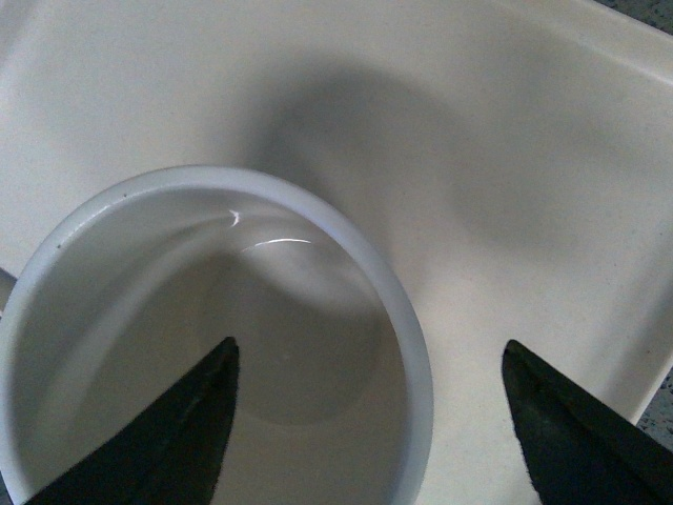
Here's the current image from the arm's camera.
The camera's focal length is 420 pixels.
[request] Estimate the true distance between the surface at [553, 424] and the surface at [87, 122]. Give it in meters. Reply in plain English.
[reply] The surface at [553, 424] and the surface at [87, 122] are 0.197 m apart.
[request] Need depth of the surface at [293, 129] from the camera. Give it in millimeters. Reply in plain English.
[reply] The distance between the lens and the surface at [293, 129] is 165 mm.
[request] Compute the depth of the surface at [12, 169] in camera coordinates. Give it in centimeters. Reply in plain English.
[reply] The surface at [12, 169] has a depth from the camera of 17.8 cm.
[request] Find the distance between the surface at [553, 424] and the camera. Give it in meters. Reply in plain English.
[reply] The depth of the surface at [553, 424] is 0.079 m.
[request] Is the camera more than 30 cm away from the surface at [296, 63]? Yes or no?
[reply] No.
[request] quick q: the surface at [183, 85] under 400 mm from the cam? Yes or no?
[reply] Yes.
